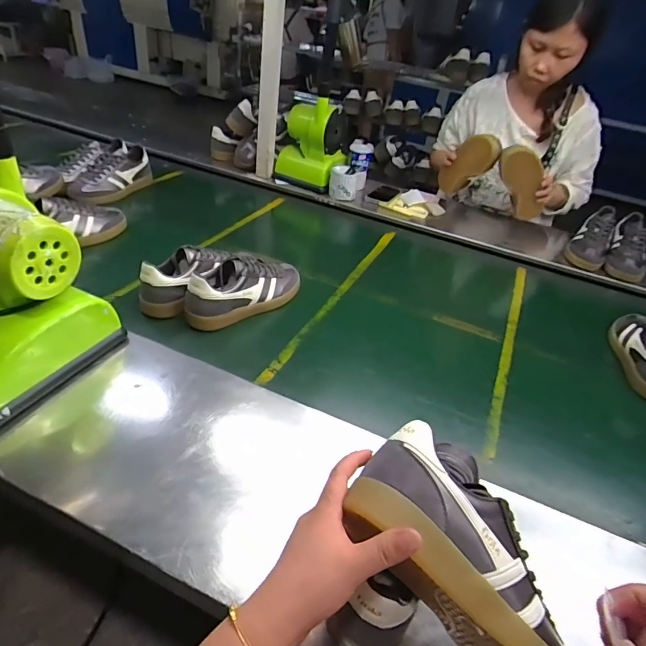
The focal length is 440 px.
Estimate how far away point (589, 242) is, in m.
1.131
